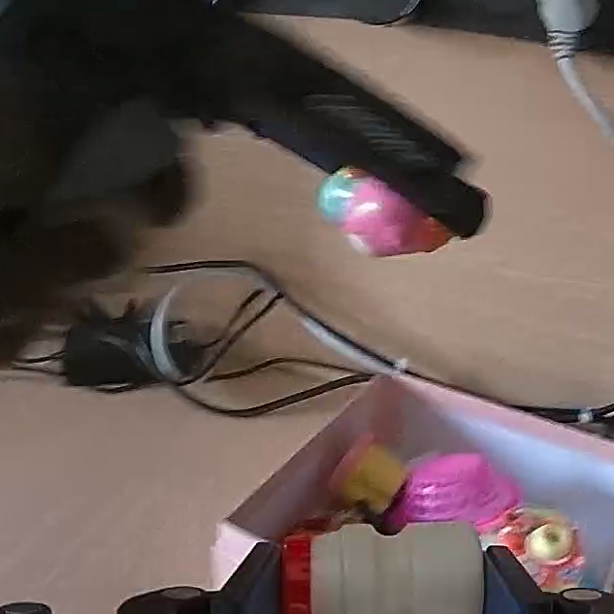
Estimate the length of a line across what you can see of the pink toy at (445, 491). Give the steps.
Physical size ≈ 7.3 cm
Edges: (399, 492), (520, 491)
Size in the image = sqrt((520 - 399)^2 + (492 - 491)^2) = 121 px
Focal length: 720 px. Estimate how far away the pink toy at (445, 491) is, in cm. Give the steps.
Distance = focal length * physical size / size in the image = 720 * 7.3 / 121 = 43.4 cm
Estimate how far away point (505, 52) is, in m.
0.445
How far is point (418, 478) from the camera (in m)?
0.439
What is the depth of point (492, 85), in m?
0.460
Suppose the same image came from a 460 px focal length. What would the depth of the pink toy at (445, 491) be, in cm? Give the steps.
Distance = focal length * physical size / size in the image = 460 * 7.3 / 121 = 27.8 cm
